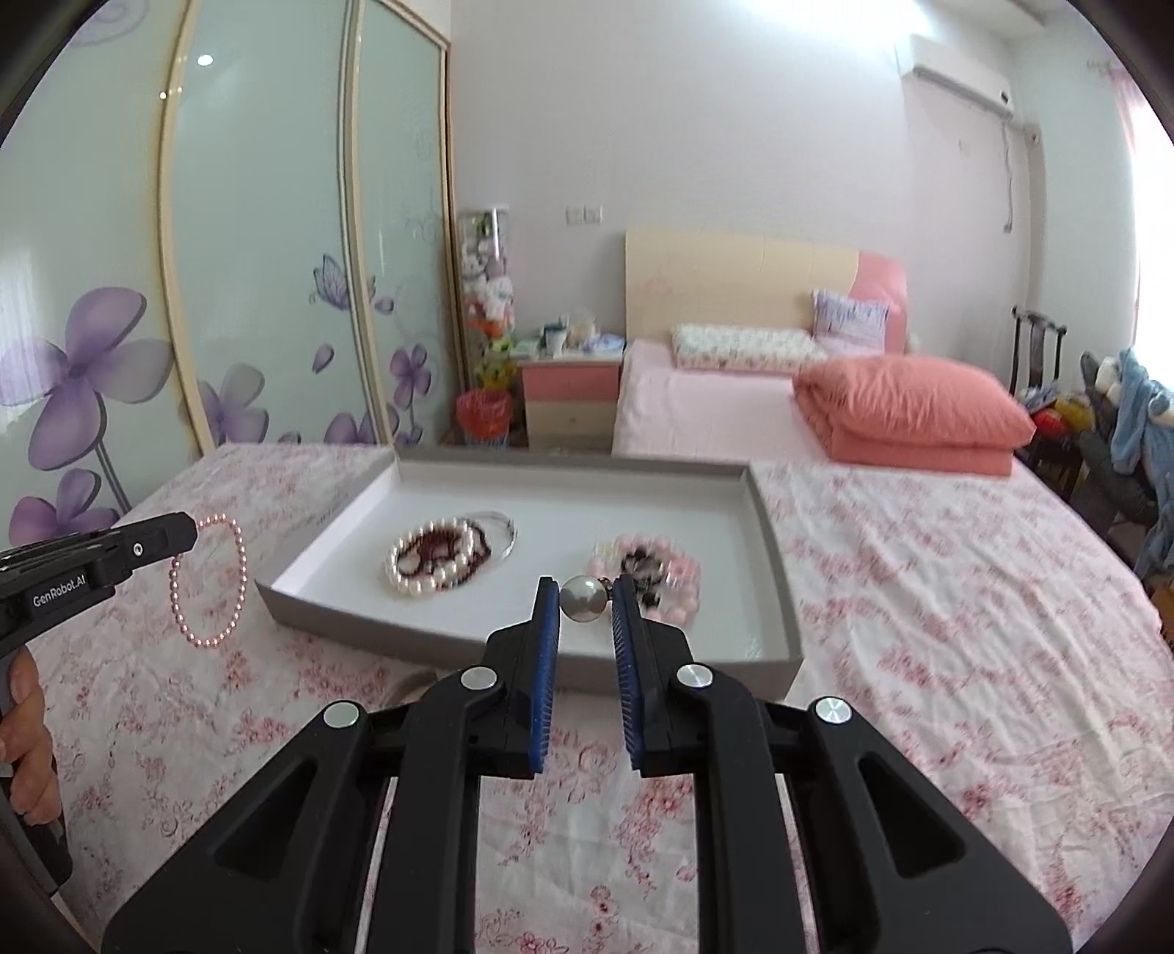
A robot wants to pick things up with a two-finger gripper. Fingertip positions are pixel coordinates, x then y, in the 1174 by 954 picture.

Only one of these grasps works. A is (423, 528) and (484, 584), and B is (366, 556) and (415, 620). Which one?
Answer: A

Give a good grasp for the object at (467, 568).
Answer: [[386, 545], [440, 606]]

